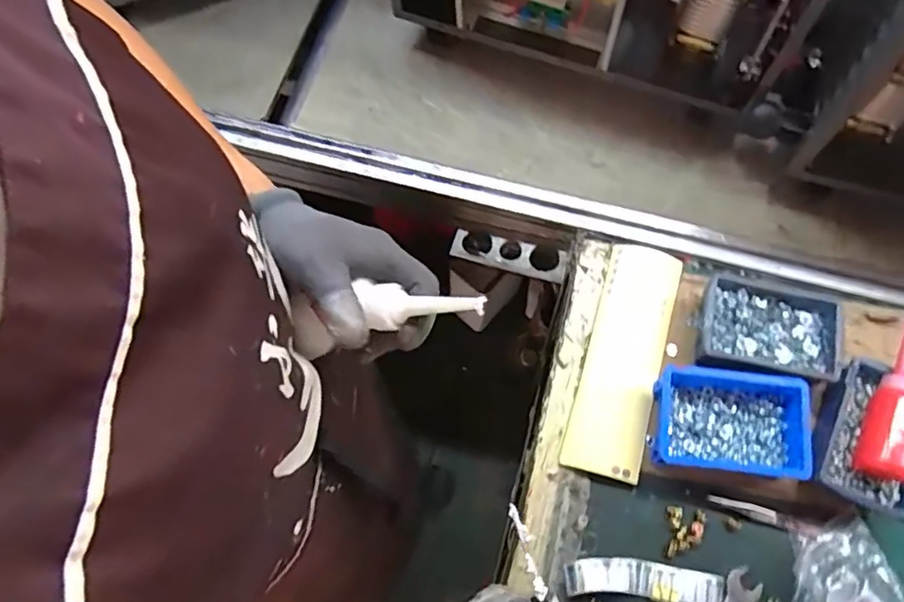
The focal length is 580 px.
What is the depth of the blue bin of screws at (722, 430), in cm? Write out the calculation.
Endpoints: (655, 413), (812, 431)
Actual span ≈ 16.0 cm
Apparent span = sqrt((812 - 655)^2 + (431 - 413)^2) = 158 px
Distance from the camera = focal length * actual span / apparent span = 580 * 16.0 / 158 = 58.7 cm
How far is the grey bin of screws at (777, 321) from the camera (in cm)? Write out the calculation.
Endpoints: (700, 317), (841, 339)
Actual span ≈ 15.3 cm
Apparent span = sqrt((841 - 700)^2 + (339 - 317)^2) = 143 px
Distance from the camera = focal length * actual span / apparent span = 580 * 15.3 / 143 = 62.1 cm
